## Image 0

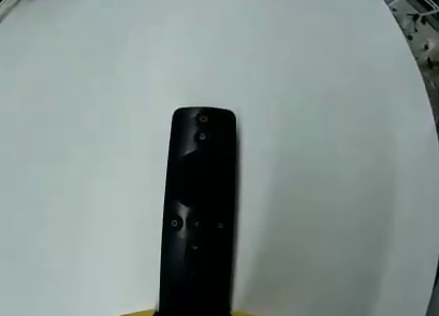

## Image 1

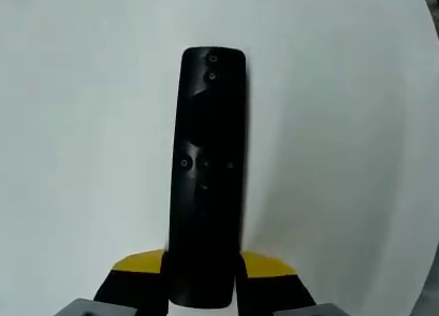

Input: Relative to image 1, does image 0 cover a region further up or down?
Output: Up
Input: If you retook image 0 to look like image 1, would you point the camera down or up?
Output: Down
